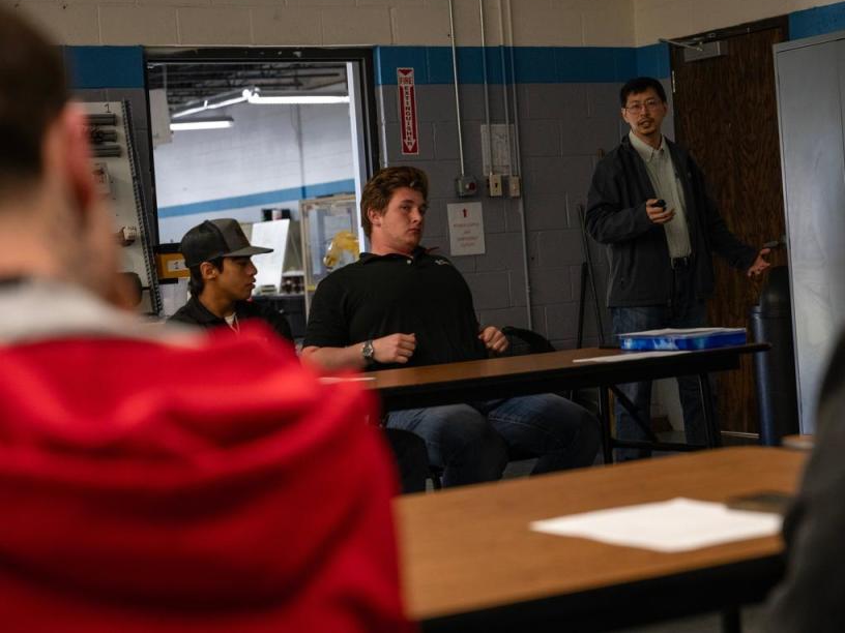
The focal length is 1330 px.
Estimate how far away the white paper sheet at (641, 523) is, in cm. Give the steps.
Opposite edges: (548, 534), (777, 513)
True size ~ 27.2 cm
Size in pixels = sqrt((777 - 548)**2 + (534 - 513)**2) = 230 px
Distance from the camera = focal length * true size / size in pixels = 1330 * 27.2 / 230 = 157.3 cm
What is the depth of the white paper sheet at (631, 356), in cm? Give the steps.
Opposite edges: (573, 363), (689, 351)
True size ~ 32.0 cm
Size in pixels = sqrt((689 - 573)**2 + (363 - 351)**2) = 117 px
Distance from the camera = focal length * true size / size in pixels = 1330 * 32.0 / 117 = 363.8 cm
